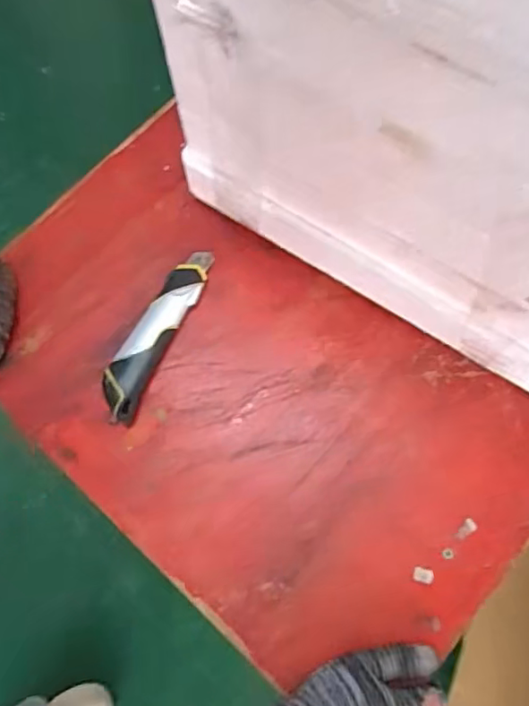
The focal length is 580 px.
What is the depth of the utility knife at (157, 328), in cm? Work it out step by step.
Edge pixels: (203, 251), (111, 420)
Real size across the view ≈ 16.9 cm
Size in the image = √((203 − 111)² + (420 − 251)²) = 192 px
Distance from the camera = focal length × real size ÷ size in the image = 580 × 16.9 ÷ 192 = 51.1 cm
